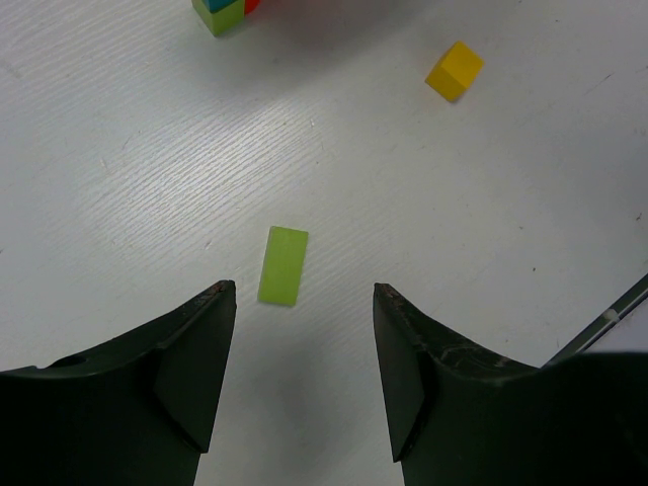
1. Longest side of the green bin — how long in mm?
can't see any green bin
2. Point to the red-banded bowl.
can't see any red-banded bowl
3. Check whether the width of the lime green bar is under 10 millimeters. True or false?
false
